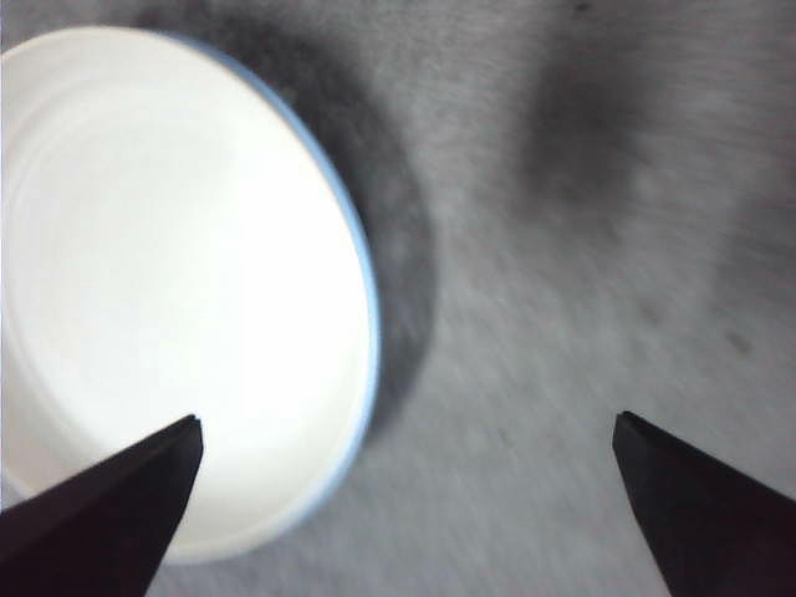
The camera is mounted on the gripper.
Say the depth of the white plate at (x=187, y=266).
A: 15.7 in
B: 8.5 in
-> B: 8.5 in
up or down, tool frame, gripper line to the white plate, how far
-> 0.2 in up
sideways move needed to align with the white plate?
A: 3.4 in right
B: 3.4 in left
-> B: 3.4 in left
